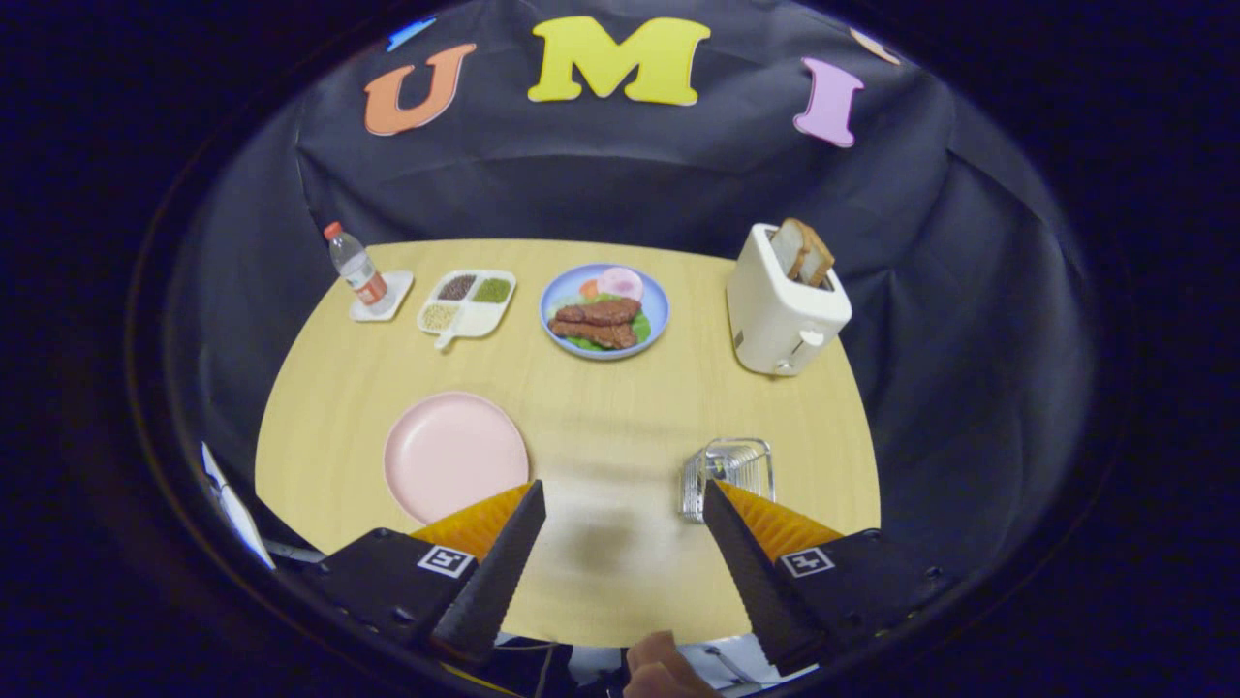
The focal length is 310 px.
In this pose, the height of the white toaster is 6.5 inches.
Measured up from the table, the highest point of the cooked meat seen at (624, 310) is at 1.7 inches.
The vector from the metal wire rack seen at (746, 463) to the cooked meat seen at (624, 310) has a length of 11.8 inches.
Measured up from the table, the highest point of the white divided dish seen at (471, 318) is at 0.7 inches.
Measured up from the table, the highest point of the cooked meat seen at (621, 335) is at 1.4 inches.
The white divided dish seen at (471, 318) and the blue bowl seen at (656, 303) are 12.0 inches apart.
